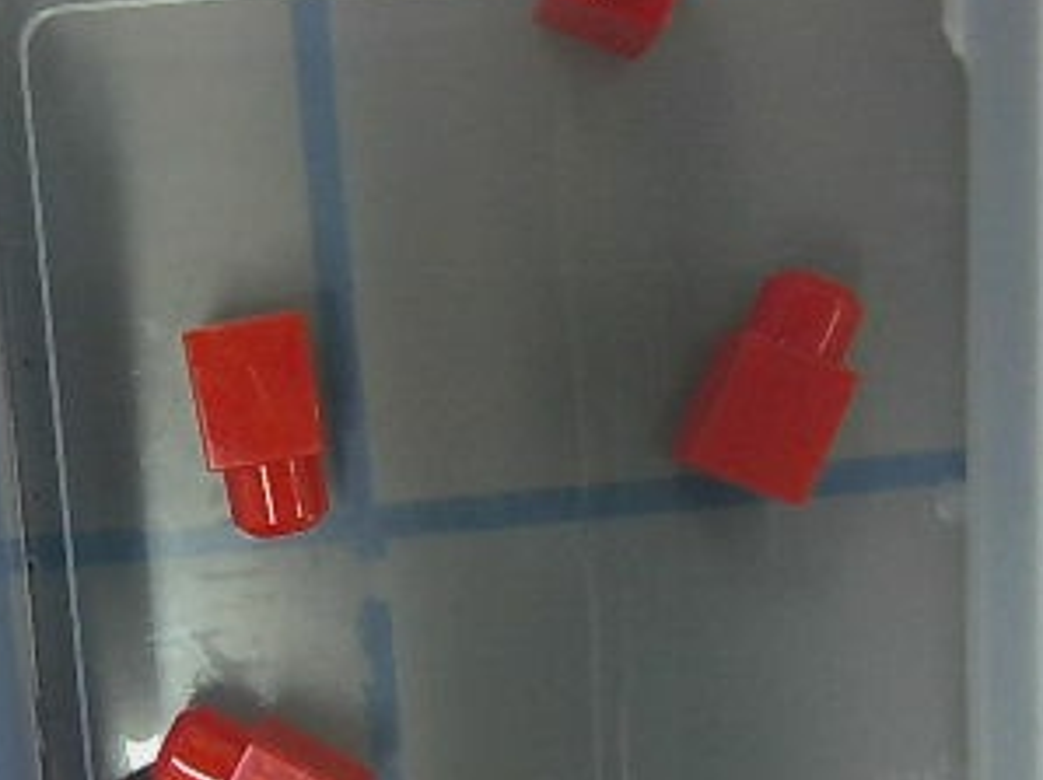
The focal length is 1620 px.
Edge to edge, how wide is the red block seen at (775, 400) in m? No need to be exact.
0.03
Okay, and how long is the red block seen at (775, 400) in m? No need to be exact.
0.06
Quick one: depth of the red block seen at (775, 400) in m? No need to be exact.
0.40
